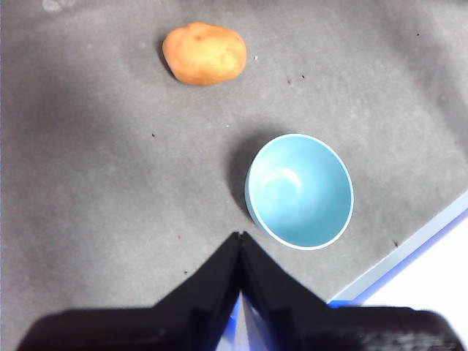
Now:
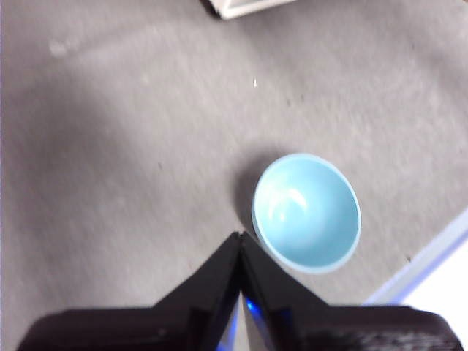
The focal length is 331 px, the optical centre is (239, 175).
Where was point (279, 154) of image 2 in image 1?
[276, 133]
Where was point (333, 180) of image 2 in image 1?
[328, 162]
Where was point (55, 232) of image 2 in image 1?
[43, 196]
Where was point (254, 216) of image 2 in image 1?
[247, 193]
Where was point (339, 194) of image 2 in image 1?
[333, 175]
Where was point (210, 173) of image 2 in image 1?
[204, 147]
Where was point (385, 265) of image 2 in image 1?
[373, 249]
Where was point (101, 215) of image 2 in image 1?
[90, 181]
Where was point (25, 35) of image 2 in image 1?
out of view
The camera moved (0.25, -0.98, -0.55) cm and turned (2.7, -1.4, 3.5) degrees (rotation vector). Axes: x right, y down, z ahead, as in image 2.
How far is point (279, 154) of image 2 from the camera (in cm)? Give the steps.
In image 1: (276, 133)
Lens distortion: small
Corrected for the turn = (276, 133) rotated by (-2.7, 1.4, -3.5) degrees = (282, 146)
Disparity in y = 146 - 154 = -8 px, too small to triangulate
Depth ≈ 41.8 cm
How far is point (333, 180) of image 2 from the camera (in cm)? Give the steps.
In image 1: (328, 162)
Lens distortion: small
Corrected for the turn = (328, 162) rotated by (-2.7, 1.4, -3.5) degrees = (336, 172)
Disparity in y = 172 - 180 = -8 px, too small to triangulate
Depth ≈ 37.1 cm
